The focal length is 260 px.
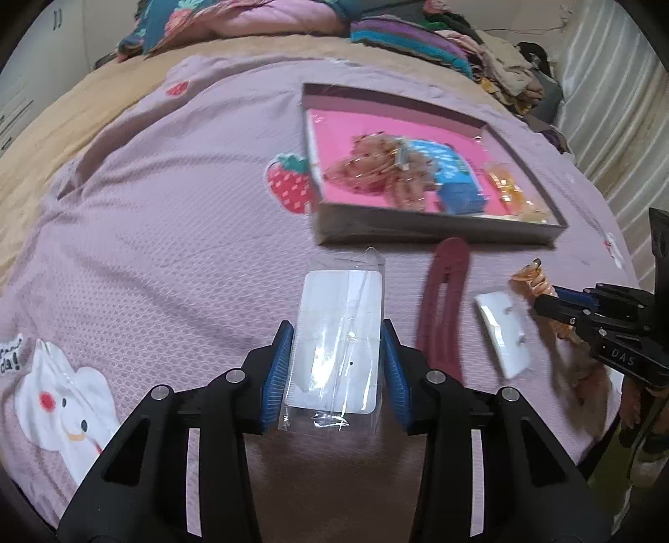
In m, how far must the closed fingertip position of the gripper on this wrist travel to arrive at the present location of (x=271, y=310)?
0.039

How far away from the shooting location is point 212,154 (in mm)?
200

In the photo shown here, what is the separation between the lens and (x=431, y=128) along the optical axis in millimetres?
324

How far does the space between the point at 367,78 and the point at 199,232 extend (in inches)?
17.62

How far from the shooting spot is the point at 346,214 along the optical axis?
6.15 inches

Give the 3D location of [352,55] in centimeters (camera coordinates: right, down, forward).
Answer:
(5.5, -63.1, 57.8)

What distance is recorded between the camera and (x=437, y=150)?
281 millimetres

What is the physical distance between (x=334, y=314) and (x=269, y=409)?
54 mm

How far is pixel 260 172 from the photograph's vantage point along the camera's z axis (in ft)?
0.661

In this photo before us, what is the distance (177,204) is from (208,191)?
0.026m

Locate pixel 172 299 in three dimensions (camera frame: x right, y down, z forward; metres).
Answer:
(-0.096, 0.019, 0.130)

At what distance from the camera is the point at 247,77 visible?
32.4 cm

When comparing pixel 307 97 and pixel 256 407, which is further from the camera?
pixel 307 97

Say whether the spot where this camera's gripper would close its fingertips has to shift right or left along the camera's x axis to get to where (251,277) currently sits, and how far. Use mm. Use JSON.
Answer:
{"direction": "left", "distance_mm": 50}

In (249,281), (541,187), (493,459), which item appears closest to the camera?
(493,459)

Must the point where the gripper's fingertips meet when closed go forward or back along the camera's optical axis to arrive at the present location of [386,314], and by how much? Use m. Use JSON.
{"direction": "forward", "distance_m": 0.023}

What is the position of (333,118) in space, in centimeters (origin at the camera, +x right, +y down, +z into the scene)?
(-0.2, -18.4, 28.3)

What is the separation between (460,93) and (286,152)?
26.59 inches

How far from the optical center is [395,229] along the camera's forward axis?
0.174 m

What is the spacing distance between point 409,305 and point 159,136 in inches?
11.21

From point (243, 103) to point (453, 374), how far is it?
34.1 cm

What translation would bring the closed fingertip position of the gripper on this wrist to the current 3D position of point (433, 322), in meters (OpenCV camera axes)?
(0.061, -0.001, 0.016)

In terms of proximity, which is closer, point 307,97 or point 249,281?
point 249,281

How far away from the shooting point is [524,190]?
279mm

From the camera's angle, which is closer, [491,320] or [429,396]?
[429,396]

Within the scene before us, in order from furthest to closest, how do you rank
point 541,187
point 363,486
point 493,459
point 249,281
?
point 541,187 > point 249,281 > point 363,486 > point 493,459

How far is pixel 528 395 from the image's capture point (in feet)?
0.436
